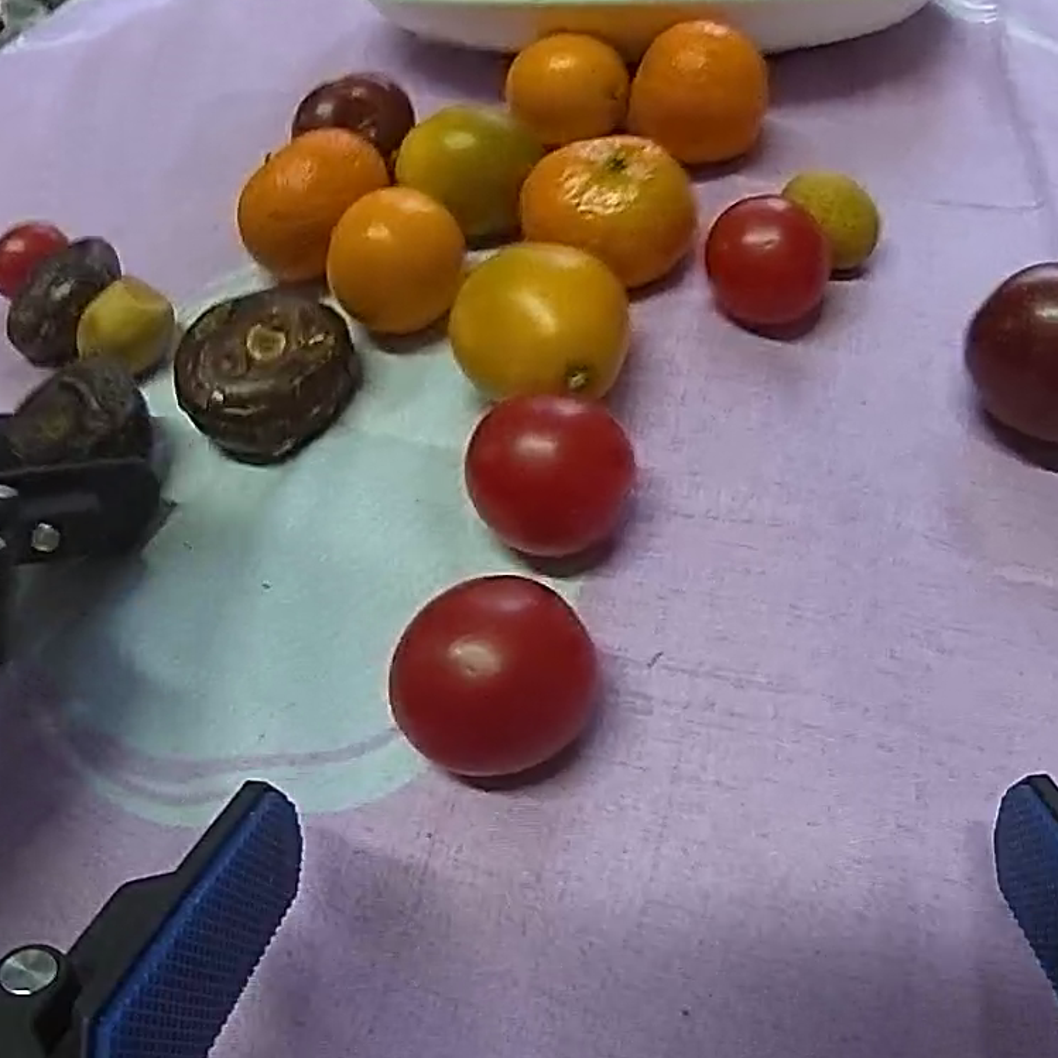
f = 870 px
(1) Tell me how far into the scene the small red tomato at <492, 680> sits, measured from the camera. In m, please. Tell me briefly.
Solution: Depth: 0.124 meters.
(2) To pick up the small red tomato at <492, 680>, how wide is it across? In m, please. Answer in a sentence.
Solution: It measures about 0.032 meters.
